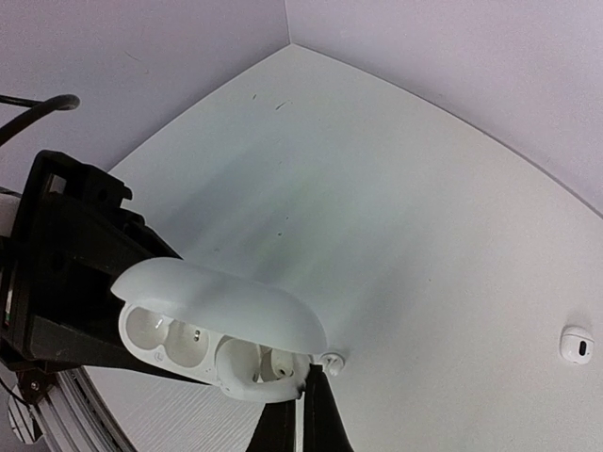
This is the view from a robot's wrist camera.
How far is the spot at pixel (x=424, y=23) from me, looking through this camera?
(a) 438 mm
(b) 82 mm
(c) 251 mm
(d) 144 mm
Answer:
a
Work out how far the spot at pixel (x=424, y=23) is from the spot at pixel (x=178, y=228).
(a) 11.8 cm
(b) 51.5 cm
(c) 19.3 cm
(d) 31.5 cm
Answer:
b
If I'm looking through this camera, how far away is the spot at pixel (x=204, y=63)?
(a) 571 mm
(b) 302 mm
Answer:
a
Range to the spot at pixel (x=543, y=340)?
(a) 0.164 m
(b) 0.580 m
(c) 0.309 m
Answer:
c
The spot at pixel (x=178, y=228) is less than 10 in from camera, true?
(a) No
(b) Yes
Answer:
a
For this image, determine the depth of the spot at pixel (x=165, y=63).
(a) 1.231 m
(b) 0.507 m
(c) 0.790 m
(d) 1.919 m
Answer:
b
